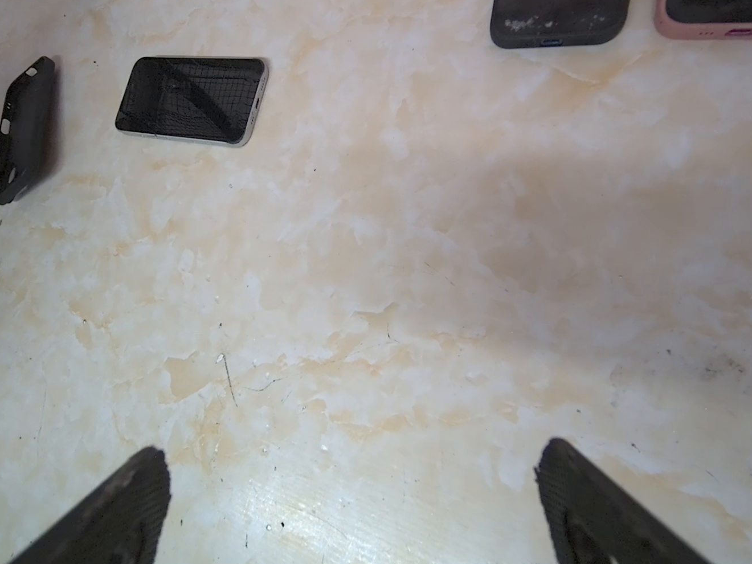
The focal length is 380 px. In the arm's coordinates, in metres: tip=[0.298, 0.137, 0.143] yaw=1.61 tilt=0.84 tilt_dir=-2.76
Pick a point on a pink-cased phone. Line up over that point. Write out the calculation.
Pink-cased phone: at (677, 30)
Where the gripper would land: (431, 414)
Offset right in the image ≈ 0.146 m
Offset up in the image ≈ 0.183 m
Image right, in the arm's axes = (cos(yaw), sin(yaw)) = (cos(1.61), sin(1.61)) = (-0.039, 0.999)
Image up, in the arm's axes = (-sin(yaw), cos(yaw)) = (-0.999, -0.039)
Move = offset right · image right + offset up · image up = 0.146 · (-0.039, 0.999) + 0.183 · (-0.999, -0.039) = (-0.189, 0.139) m
Goal = tip + move = (0.298, 0.137) + (-0.189, 0.139) = (0.109, 0.276) m
Length of the move = √((-0.189)² + 0.139²) = 0.235 m
Lined up to begin with (within 0.02 m)? 0.235 ≥ 0.02, so no
